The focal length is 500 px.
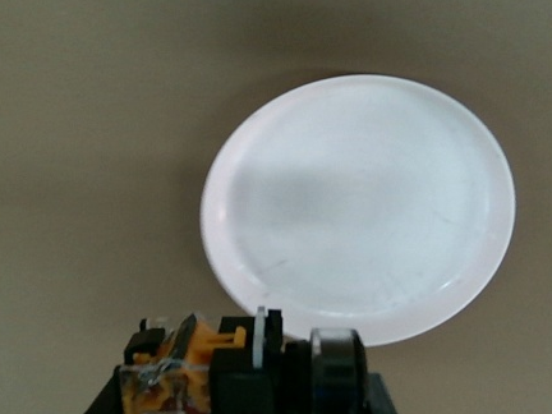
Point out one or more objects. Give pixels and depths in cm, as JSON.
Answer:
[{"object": "orange switch", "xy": [238, 398], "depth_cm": 12.7}]

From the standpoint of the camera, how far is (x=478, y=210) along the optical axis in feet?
0.97

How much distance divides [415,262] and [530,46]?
14.4 centimetres

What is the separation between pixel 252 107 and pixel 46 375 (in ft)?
0.90

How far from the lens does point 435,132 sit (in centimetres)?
27.8

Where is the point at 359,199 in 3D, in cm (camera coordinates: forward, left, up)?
(30.4, -5.1, 0.4)

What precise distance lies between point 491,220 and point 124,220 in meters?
0.23

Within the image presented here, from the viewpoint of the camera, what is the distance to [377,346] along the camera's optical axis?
35.8 cm

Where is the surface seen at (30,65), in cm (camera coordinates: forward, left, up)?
(28.1, 13.9, 8.0)

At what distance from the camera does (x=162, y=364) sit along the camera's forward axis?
130mm

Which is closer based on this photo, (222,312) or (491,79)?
(491,79)

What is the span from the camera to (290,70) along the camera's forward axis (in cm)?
27.3

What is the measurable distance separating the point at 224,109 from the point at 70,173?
10.7 cm

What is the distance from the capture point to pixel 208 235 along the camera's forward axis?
30.4 cm

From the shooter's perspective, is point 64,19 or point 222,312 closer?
point 64,19

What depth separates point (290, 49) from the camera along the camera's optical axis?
268mm

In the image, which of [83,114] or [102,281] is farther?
[102,281]

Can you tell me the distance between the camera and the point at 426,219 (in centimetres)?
30.7
